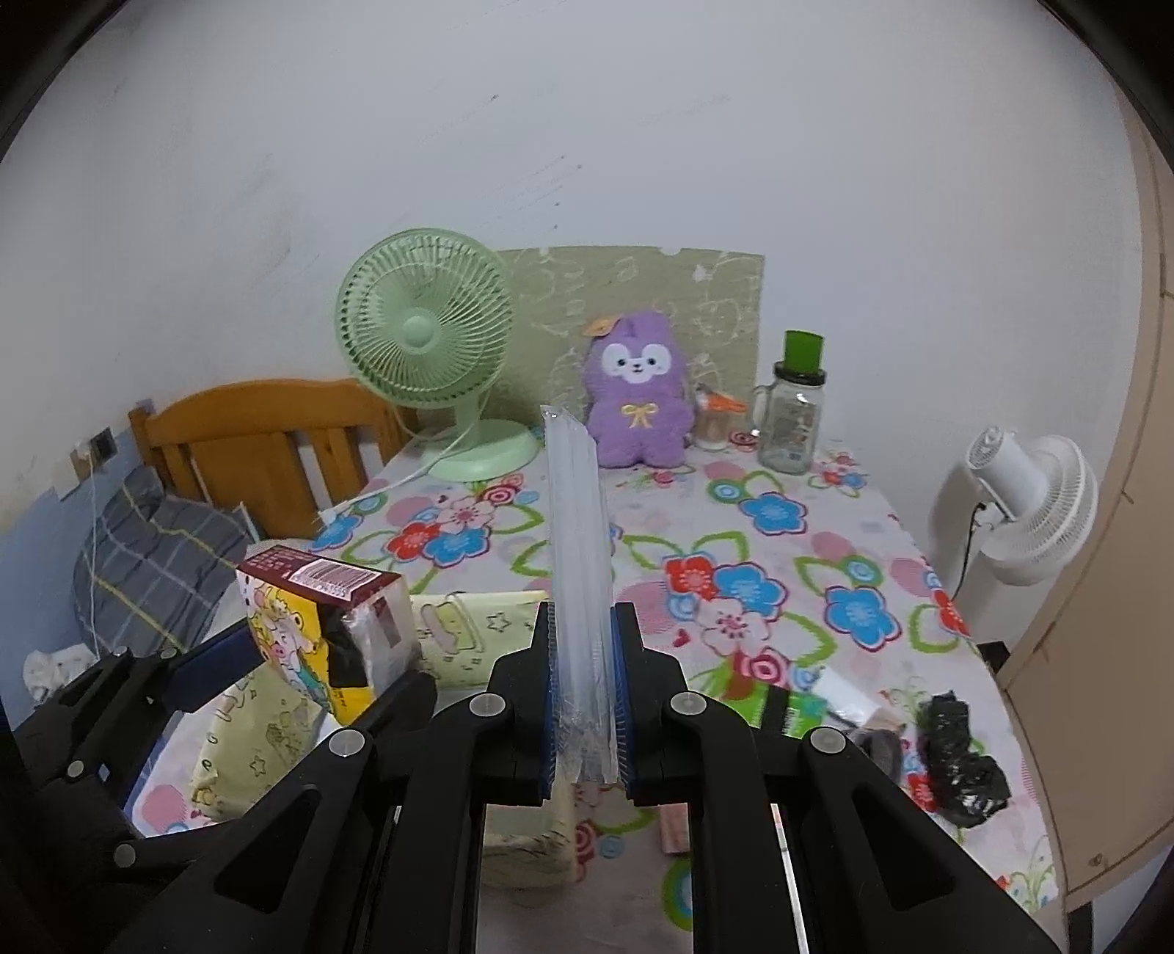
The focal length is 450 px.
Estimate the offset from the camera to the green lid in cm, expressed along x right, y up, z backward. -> (27.5, 19.4, -49.0)
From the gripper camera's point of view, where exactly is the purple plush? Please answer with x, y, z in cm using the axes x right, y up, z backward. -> (6.5, 16.9, -56.9)
